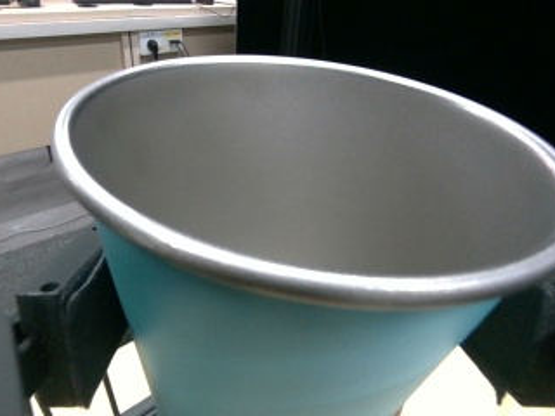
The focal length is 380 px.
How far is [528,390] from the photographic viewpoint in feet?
0.237

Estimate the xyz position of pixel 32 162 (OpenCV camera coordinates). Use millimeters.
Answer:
(-1242, -233, 1802)

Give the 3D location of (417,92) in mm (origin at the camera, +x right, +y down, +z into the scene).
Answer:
(34, -28, 94)

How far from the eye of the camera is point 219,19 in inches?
55.14

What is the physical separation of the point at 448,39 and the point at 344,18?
288 mm

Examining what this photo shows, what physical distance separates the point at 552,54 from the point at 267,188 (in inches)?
29.55

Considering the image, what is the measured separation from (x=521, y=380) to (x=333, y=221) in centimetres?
6.0

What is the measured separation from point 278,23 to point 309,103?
109.9 cm

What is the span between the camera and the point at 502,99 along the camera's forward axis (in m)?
0.735

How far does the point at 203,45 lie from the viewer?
4.758ft

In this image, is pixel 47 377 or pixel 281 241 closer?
pixel 47 377

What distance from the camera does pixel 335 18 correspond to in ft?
3.207

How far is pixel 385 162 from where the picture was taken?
10.2 cm

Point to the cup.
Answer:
[300, 260]

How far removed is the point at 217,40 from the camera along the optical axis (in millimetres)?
1475

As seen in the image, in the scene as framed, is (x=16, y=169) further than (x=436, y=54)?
Yes

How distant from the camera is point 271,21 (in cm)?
108.9

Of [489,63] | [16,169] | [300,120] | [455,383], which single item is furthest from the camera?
[16,169]
